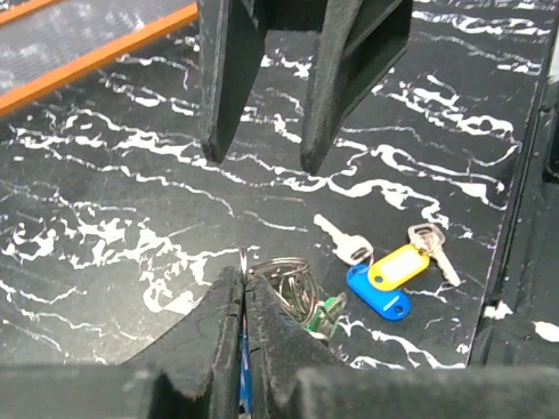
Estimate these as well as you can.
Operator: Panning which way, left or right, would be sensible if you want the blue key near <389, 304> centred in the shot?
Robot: Right.
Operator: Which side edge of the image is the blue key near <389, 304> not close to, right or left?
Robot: Left.
